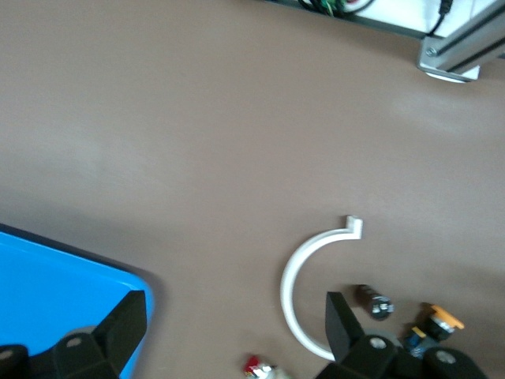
**Question:** Is the gripper more to the left than the capacitor at 377,304 is?
**Answer:** yes

**Question:** If I'm looking through this camera, how far away is the capacitor at 377,304? Tell me briefly.
**Answer:** Maybe 13.6 in.

**Question:** The blue tray at 58,292: still ahead of the fingertips after they advance 5 in in the direction they face?
**Answer:** yes

**Question:** Is the blue tray at 58,292 positioned to the left or right of the gripper in this frame? Tell me briefly.
**Answer:** Left, that's it.

